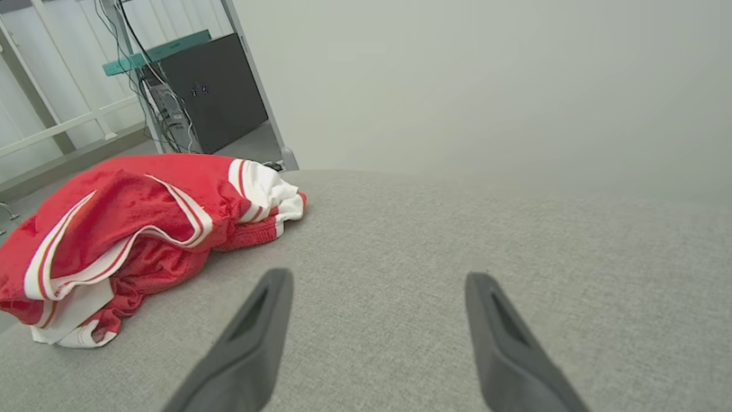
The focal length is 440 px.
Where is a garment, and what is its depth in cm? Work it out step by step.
Position in the image: (126, 229)
Edges: (7, 312), (251, 160)
Size in the image = sqrt((251 - 7)^2 + (312 - 160)^2) = 287 px
Actual size: about 24.6 cm
Depth = focal length * actual size / size in the image = 440 * 24.6 / 287 = 37.7 cm
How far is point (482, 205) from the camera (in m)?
0.405
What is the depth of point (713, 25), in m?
0.472
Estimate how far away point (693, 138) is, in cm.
54.2
